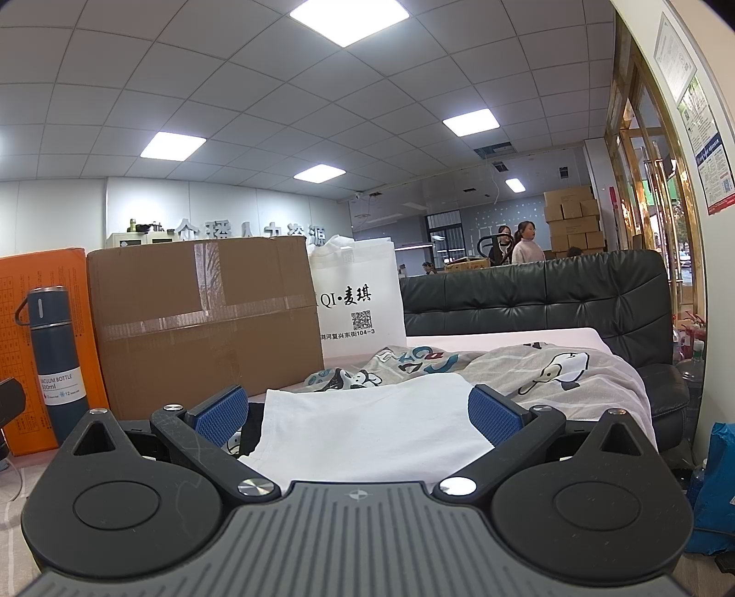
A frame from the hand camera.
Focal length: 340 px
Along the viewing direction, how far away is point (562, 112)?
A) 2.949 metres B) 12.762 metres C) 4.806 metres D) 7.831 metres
A
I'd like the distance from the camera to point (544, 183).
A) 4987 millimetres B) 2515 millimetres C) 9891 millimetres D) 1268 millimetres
A
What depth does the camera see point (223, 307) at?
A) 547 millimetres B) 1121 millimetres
A
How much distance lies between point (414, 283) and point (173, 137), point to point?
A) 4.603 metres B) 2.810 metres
B
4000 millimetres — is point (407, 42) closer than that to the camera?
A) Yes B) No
A
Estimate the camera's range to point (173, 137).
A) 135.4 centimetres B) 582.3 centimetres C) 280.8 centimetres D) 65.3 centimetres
C
